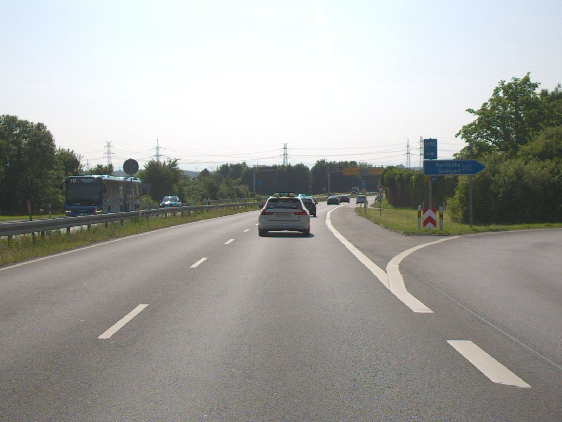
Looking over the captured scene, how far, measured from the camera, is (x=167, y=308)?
16.0 meters

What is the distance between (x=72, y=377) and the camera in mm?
9997

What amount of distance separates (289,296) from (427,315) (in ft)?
10.3

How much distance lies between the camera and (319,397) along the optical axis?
898cm

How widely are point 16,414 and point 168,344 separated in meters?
3.90

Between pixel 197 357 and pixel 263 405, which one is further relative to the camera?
pixel 197 357

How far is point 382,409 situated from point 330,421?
0.60 meters

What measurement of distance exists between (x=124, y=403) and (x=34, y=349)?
10.6 feet

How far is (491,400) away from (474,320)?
588 cm

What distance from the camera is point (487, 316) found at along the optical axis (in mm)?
15187

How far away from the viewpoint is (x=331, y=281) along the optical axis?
2093cm

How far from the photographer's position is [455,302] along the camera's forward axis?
17012 mm

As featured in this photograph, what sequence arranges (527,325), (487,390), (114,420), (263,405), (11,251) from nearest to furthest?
(114,420) → (263,405) → (487,390) → (527,325) → (11,251)

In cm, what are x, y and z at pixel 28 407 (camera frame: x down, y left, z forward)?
(138, 179, 854)

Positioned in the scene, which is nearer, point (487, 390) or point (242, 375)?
point (487, 390)

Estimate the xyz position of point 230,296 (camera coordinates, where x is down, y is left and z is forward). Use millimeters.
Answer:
(1253, 738, 17830)

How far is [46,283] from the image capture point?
786 inches

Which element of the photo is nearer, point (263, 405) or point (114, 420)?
point (114, 420)

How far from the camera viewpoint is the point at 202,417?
824 centimetres

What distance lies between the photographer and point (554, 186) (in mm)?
63246

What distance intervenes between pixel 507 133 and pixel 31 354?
214ft

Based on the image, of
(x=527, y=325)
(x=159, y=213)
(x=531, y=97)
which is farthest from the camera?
(x=531, y=97)

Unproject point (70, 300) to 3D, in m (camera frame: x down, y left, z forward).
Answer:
(1.26, 2.98, 17.09)
